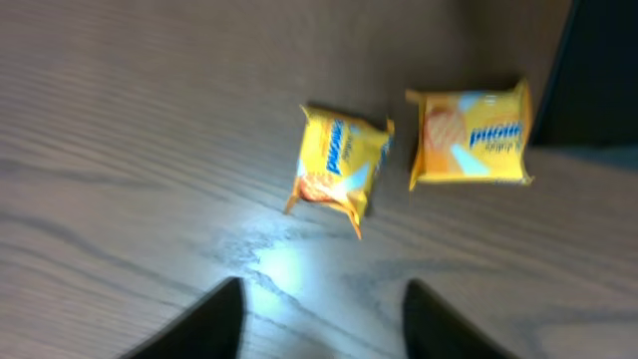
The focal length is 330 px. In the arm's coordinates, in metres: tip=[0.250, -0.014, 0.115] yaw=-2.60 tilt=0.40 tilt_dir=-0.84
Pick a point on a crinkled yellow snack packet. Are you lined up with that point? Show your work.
Crinkled yellow snack packet: pixel (344, 145)
Where the gripper would land: (335, 218)
Error right in the image ≈ 0.006 m
Error up in the image ≈ 0.048 m
Image right, in the arm's axes = (cos(yaw), sin(yaw)) = (cos(-2.60), sin(-2.60)) = (-0.857, -0.516)
Image up, in the arm's axes = (-sin(yaw), cos(yaw)) = (0.516, -0.857)
Move = error right × image right + error up × image up = 0.006 × (-0.857, -0.516) + 0.048 × (0.516, -0.857) = (0.020, -0.044) m
New position = tip + move = (0.250, -0.014) + (0.020, -0.044) = (0.270, -0.058) m
Length of the move = √(0.020² + (-0.044)²) = 0.048 m
Lined up (within 0.02 m)? 0.048 ≥ 0.02, so no
